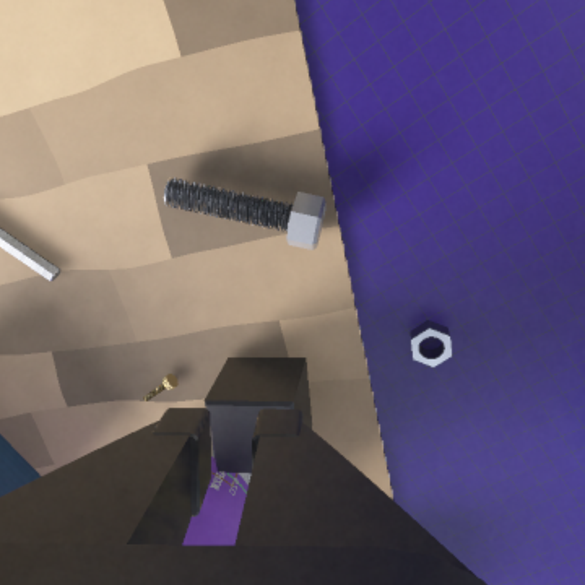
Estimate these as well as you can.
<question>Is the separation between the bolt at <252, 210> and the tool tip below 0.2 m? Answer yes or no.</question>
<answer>yes</answer>
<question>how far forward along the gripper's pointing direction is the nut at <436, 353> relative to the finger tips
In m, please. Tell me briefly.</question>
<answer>About 0.101 m along the axis.</answer>
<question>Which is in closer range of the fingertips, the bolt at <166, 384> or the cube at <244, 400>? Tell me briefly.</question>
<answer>The cube is the nearer one.</answer>
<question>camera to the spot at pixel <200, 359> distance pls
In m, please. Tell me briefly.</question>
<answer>Its depth is about 0.244 m.</answer>
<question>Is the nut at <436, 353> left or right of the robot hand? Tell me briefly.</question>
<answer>My answer: right.</answer>
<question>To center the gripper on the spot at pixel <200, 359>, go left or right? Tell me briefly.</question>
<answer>Left.</answer>
